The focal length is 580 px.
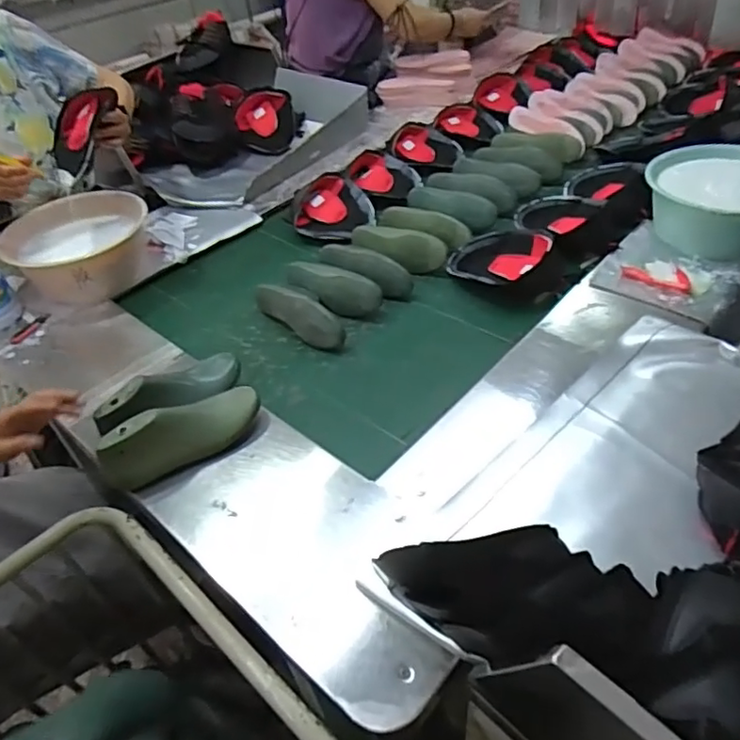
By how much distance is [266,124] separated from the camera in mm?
1767

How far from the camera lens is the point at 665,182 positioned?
1.234m

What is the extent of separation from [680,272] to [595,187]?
1.343ft

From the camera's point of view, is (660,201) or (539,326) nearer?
(539,326)

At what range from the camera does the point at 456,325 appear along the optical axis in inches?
44.76

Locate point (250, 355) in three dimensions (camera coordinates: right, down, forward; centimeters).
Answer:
(-23.2, -2.8, 113.5)

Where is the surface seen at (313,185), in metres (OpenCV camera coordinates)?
(-0.140, -0.460, 1.458)

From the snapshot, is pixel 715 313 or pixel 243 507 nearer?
pixel 243 507

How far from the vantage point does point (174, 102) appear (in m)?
1.651

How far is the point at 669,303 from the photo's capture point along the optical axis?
3.594 feet

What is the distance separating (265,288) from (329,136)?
705 millimetres

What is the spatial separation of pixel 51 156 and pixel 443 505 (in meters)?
1.167

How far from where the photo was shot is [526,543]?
1.915 feet

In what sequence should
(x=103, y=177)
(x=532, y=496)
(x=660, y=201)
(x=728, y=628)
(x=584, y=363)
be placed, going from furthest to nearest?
1. (x=103, y=177)
2. (x=660, y=201)
3. (x=584, y=363)
4. (x=532, y=496)
5. (x=728, y=628)

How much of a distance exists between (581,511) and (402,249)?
0.712 m

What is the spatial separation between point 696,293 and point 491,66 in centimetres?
147.4

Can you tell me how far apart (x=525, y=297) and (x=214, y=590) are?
2.549 ft

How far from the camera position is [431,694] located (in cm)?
63.8

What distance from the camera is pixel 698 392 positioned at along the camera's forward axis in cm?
91.5

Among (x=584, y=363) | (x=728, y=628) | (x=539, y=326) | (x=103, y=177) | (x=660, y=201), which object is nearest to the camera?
(x=728, y=628)

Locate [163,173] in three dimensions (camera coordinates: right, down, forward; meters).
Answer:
(-0.576, -0.547, 1.627)

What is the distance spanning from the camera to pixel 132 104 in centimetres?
137.7
